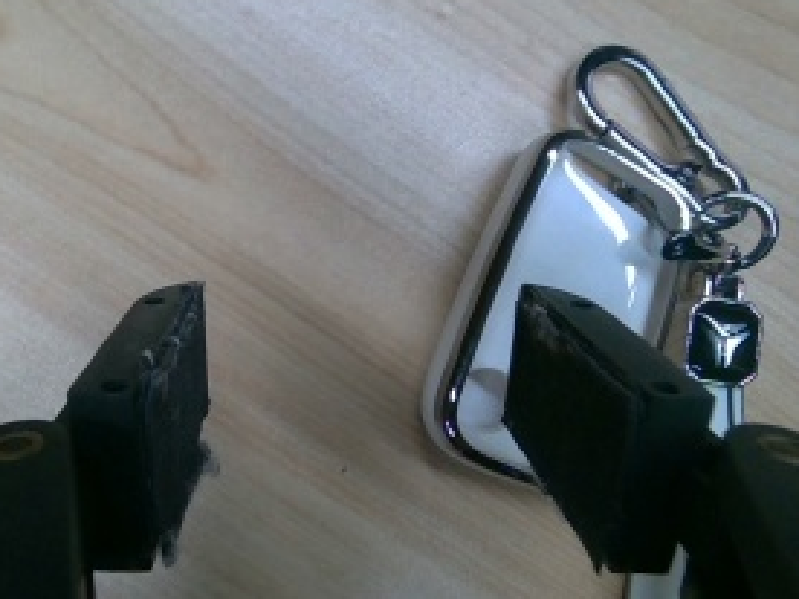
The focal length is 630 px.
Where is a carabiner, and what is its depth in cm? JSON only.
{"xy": [687, 131], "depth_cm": 13.3}
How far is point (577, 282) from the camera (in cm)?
12.3
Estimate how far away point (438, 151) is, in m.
0.133
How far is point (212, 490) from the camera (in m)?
0.128
